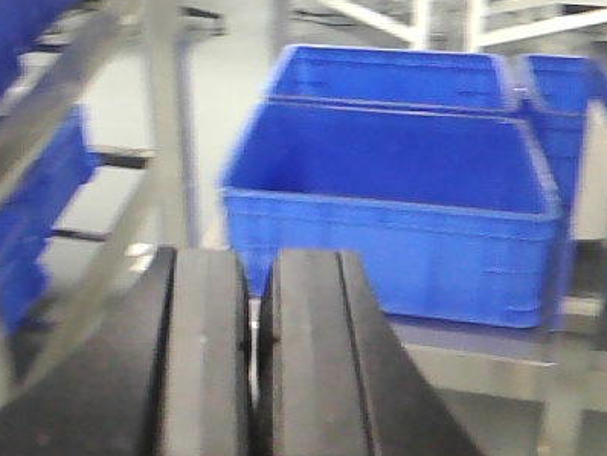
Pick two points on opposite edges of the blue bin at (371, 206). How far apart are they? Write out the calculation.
Physical span ≈ 39.5 cm
Edge pixels: (223, 189), (558, 228)
Span in the image = sqrt((558 - 223)^2 + (228 - 189)^2) = 337 px
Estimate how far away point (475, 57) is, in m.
1.356
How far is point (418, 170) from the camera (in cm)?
118.6
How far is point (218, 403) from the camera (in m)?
0.081
